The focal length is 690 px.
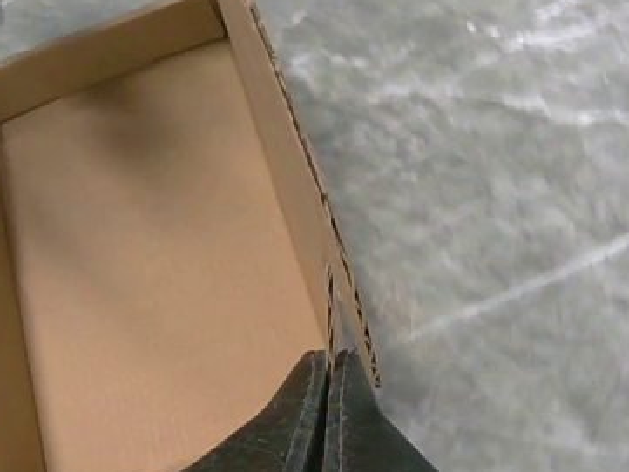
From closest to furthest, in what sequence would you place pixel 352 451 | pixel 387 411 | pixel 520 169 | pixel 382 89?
pixel 352 451, pixel 387 411, pixel 520 169, pixel 382 89

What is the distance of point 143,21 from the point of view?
13.00 inches

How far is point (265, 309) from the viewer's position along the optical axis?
294 mm

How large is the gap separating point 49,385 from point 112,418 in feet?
0.11

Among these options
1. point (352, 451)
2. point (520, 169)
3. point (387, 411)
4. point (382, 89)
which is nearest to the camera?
point (352, 451)

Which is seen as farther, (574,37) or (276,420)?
(574,37)

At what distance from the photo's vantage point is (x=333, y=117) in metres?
0.33

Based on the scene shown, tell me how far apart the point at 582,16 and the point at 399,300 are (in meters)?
0.16

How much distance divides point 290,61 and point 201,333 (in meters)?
0.14

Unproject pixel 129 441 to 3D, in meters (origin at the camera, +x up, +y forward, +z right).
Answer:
(-0.086, 0.286, -0.077)

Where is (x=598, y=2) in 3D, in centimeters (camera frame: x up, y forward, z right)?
(10.9, 32.1, 13.3)

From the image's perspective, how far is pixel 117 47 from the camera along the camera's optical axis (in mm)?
337

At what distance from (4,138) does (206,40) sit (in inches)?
4.35

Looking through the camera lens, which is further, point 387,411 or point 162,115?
point 162,115

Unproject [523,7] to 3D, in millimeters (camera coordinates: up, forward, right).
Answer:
(108, 327, 99)

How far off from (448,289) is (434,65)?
10.9 cm

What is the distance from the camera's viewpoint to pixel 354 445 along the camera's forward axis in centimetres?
9.0

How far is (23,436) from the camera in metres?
0.29

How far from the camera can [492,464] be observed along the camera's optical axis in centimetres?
26.3

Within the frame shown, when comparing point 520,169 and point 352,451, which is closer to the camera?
point 352,451

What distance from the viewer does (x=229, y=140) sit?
12.76 inches

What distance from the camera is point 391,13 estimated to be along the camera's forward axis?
338 mm

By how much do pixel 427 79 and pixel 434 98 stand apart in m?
0.01
